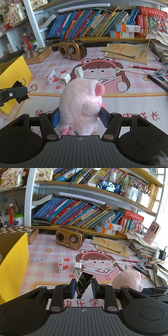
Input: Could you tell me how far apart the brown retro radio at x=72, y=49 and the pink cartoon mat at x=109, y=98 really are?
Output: That's roughly 26.3 cm.
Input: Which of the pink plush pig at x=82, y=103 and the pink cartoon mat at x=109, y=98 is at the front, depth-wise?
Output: the pink plush pig
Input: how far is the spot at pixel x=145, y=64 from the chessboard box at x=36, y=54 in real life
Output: That's roughly 56.0 cm.
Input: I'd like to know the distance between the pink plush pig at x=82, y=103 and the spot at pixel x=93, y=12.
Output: Approximately 57.5 cm.
